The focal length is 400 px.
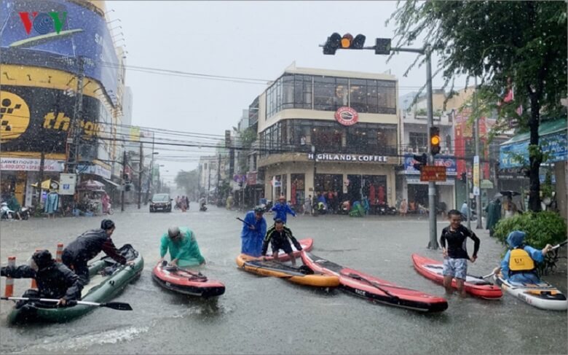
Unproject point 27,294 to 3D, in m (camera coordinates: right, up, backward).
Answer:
(-3.53, -1.61, -5.49)

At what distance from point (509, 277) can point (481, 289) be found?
2.39 ft

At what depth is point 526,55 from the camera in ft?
27.8

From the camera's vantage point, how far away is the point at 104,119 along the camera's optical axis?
35938mm

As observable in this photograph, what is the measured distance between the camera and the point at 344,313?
6043 millimetres

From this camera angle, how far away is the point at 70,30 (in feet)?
98.7

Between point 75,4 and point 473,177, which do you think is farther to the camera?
point 75,4

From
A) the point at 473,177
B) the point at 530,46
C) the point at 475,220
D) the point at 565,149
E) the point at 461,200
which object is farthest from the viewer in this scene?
the point at 461,200

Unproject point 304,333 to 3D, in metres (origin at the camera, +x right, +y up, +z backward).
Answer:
(0.26, -2.04, -5.21)

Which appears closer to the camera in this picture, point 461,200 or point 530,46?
point 530,46

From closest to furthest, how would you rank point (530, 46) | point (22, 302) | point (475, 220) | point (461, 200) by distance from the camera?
point (22, 302), point (530, 46), point (475, 220), point (461, 200)

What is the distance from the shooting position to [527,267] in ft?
22.8

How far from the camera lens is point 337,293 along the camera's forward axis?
23.6ft

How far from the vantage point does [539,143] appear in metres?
9.82

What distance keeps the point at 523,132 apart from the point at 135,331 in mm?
10187

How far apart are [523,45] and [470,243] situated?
7.84 metres

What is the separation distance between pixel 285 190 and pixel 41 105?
19.2 metres

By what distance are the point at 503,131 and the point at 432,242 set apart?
3998 millimetres

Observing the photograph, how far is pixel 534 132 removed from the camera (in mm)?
9422

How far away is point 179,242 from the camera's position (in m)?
8.62

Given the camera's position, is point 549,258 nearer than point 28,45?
Yes

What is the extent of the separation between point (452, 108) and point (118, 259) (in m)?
37.5

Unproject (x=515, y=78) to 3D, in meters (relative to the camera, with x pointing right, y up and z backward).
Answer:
(5.06, 2.17, -8.73)
